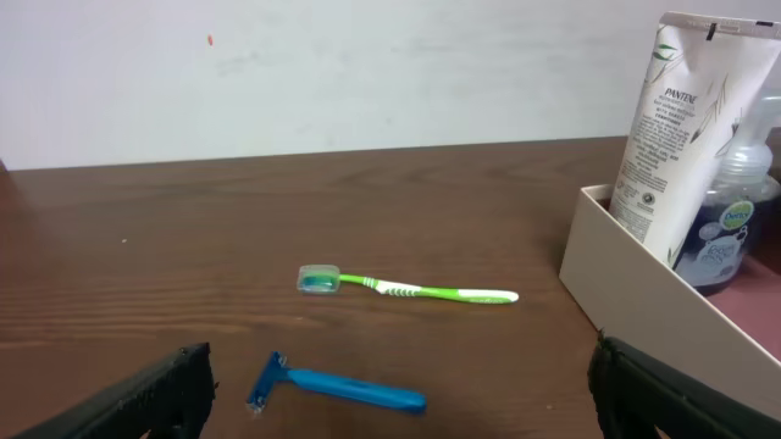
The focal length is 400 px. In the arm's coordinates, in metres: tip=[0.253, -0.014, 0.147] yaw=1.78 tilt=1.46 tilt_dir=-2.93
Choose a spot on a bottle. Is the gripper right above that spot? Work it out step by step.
Bottle: pixel (741, 199)
Where the gripper would land: below the picture
Error right in the picture ≈ 0.239 m
Error up in the picture ≈ 0.175 m
Picture right, in the arm's axes = (cos(yaw), sin(yaw)) = (cos(1.78), sin(1.78)) = (-0.208, 0.978)
Picture up, in the arm's axes = (-sin(yaw), cos(yaw)) = (-0.978, -0.208)
Move = error right × picture right + error up × picture up = 0.239 × (-0.208, 0.978) + 0.175 × (-0.978, -0.208) = (-0.221, 0.197) m
Target = tip + move = (0.253, -0.014) + (-0.221, 0.197) = (0.032, 0.183) m
Length of the move = √((-0.221)² + 0.197²) = 0.296 m
Lined up (within 0.02 m)? 0.296 ≥ 0.02, so no
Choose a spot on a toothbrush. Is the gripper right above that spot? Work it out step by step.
Toothbrush: pixel (321, 278)
Where the gripper would land: below the picture
Error right in the picture ≈ -0.065 m
Error up in the picture ≈ 0.204 m
Picture right, in the arm's axes = (cos(yaw), sin(yaw)) = (cos(1.78), sin(1.78)) = (-0.208, 0.978)
Picture up, in the arm's axes = (-sin(yaw), cos(yaw)) = (-0.978, -0.208)
Move = error right × picture right + error up × picture up = -0.065 × (-0.208, 0.978) + 0.204 × (-0.978, -0.208) = (-0.186, -0.106) m
Target = tip + move = (0.253, -0.014) + (-0.186, -0.106) = (0.067, -0.120) m
Length of the move = √((-0.186)² + (-0.106)²) = 0.214 m
Lined up (within 0.02 m)? 0.214 ≥ 0.02, so no
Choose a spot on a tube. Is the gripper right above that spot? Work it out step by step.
Tube: pixel (714, 54)
Where the gripper would land: below the picture
Error right in the picture ≈ 0.173 m
Error up in the picture ≈ 0.166 m
Picture right, in the arm's axes = (cos(yaw), sin(yaw)) = (cos(1.78), sin(1.78)) = (-0.208, 0.978)
Picture up, in the arm's axes = (-sin(yaw), cos(yaw)) = (-0.978, -0.208)
Move = error right × picture right + error up × picture up = 0.173 × (-0.208, 0.978) + 0.166 × (-0.978, -0.208) = (-0.198, 0.135) m
Target = tip + move = (0.253, -0.014) + (-0.198, 0.135) = (0.055, 0.121) m
Length of the move = √((-0.198)² + 0.135²) = 0.240 m
Lined up (within 0.02 m)? 0.240 ≥ 0.02, so no
